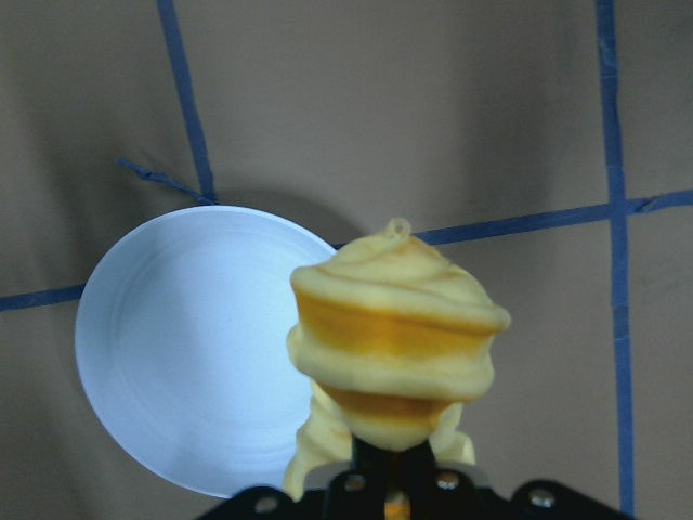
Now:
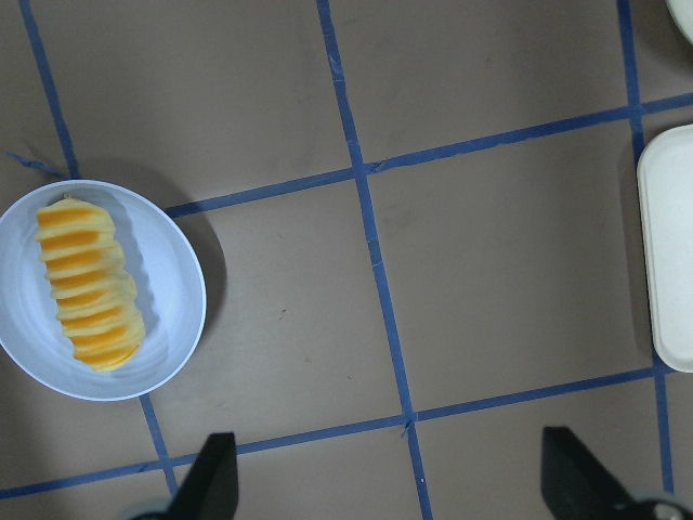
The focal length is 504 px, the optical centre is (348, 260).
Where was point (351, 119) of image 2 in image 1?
[618, 135]
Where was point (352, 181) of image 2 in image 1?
[605, 223]
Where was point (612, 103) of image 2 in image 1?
out of view
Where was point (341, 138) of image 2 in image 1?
[599, 161]
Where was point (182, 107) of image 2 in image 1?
[371, 106]
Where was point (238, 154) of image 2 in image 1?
[445, 177]
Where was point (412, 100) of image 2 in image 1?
out of view
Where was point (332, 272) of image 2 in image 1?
[556, 345]
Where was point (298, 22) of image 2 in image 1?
out of view
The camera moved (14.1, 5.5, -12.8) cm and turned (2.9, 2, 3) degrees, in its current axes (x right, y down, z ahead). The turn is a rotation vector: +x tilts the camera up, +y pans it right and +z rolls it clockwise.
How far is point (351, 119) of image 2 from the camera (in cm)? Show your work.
In image 1: (618, 135)
Lens distortion: small
Without the rotation = (618, 135) rotated by (-2.9, -2, -3) degrees = (587, 151)
Disparity in x = 587 - 351 = 236 px
Pixels from centre = 587 - 348 = 239 px
Depth = (focal length * move right - pixels from centre * move ahead) / disparity = (504 * 14.1 - 239 * (-12.8)) / 236 = (7106.4 - (-3059.2)) / 236 = 10165.6 / 236 = 43.1 cm
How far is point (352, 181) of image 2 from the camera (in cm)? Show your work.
In image 1: (605, 223)
Lens distortion: small
Without the rotation = (605, 223) rotated by (-2.9, -2, -3) degrees = (581, 236)
Disparity in x = 581 - 352 = 229 px
Pixels from centre = 581 - 348 = 233 px
Depth = (focal length * move right - pixels from centre * move ahead) / disparity = (504 * 14.1 - 233 * (-12.8)) / 229 = (7106.4 - (-2982.4)) / 229 = 10088.8 / 229 = 44.1 cm
